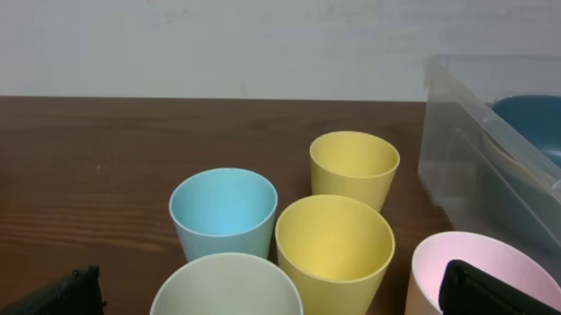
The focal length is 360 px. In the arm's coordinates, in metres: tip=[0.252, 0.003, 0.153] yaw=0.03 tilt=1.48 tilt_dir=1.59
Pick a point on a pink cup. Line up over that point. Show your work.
Pink cup: pixel (479, 249)
Where the gripper would land: below the image
Error right in the image ≈ 0.139 m
Error up in the image ≈ 0.096 m
Image right, in the arm's axes = (cos(yaw), sin(yaw)) = (cos(0.03), sin(0.03)) = (1.000, 0.030)
Image up, in the arm's axes = (-sin(yaw), cos(yaw)) = (-0.030, 1.000)
Move = error right × image right + error up × image up = 0.139 × (1.000, 0.030) + 0.096 × (-0.030, 1.000) = (0.136, 0.100) m
Target = tip + move = (0.252, 0.003) + (0.136, 0.100) = (0.388, 0.103) m
Length of the move = √(0.136² + 0.100²) = 0.169 m
Lined up before moving (within 0.02 m)? 0.169 ≥ 0.02, so no
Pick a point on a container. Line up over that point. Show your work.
Container: pixel (508, 198)
Where the gripper would land: below the image
Error right in the image ≈ 0.172 m
Error up in the image ≈ 0.129 m
Image right, in the arm's axes = (cos(yaw), sin(yaw)) = (cos(0.03), sin(0.03)) = (1.000, 0.030)
Image up, in the arm's axes = (-sin(yaw), cos(yaw)) = (-0.030, 1.000)
Move = error right × image right + error up × image up = 0.172 × (1.000, 0.030) + 0.129 × (-0.030, 1.000) = (0.168, 0.134) m
Target = tip + move = (0.252, 0.003) + (0.168, 0.134) = (0.420, 0.137) m
Length of the move = √(0.168² + 0.134²) = 0.215 m
Lined up before moving (within 0.02 m)? 0.215 ≥ 0.02, so no
